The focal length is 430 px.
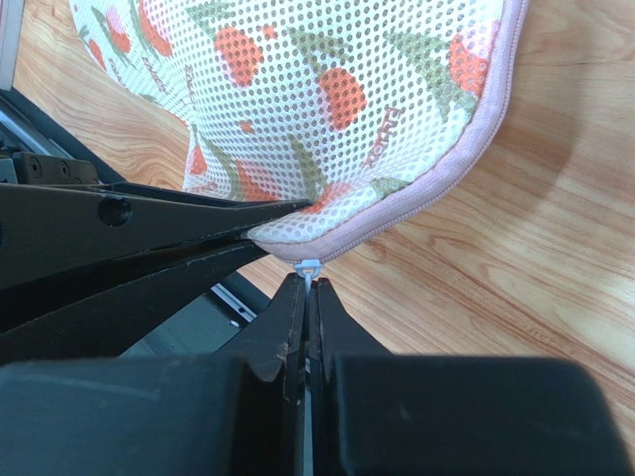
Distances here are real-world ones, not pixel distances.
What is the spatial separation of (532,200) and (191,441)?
6.42 inches

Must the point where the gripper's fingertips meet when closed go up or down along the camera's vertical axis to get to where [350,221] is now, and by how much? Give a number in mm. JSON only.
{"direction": "up", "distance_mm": 22}

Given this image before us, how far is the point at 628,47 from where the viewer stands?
14.4cm

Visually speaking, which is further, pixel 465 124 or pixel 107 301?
pixel 465 124

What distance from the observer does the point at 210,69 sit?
6.56 inches

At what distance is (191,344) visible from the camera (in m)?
0.276

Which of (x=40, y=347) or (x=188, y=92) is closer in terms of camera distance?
(x=40, y=347)

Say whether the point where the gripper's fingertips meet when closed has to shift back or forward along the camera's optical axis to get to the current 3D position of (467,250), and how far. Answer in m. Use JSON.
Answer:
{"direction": "forward", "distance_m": 0.028}

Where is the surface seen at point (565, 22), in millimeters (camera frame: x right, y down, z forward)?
(90, -78, 154)

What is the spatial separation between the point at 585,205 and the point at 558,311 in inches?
1.58

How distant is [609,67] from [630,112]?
0.68 inches

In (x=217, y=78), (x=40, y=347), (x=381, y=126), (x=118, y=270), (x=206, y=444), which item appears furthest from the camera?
(x=217, y=78)

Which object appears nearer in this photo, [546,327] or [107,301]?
[107,301]

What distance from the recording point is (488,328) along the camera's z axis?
0.174m

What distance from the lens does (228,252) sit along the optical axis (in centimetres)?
13.6

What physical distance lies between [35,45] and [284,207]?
1.308 feet

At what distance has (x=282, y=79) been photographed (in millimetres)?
155

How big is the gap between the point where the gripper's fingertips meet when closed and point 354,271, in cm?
6.2

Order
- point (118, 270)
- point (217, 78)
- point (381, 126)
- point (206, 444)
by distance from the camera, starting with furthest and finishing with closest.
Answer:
point (217, 78) → point (381, 126) → point (118, 270) → point (206, 444)

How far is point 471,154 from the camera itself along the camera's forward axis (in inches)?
4.88

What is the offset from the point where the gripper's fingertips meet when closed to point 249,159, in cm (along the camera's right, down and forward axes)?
(-2.5, -4.9, 2.5)

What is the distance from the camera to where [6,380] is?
0.033m

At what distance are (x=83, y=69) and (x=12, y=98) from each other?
15.3 centimetres

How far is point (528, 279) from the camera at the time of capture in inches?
6.47

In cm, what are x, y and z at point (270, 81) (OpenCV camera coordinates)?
(-1.7, -5.8, 15.7)

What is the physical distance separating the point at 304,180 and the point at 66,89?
0.317 metres

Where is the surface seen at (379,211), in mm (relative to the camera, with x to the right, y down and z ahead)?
(19, -8, 130)
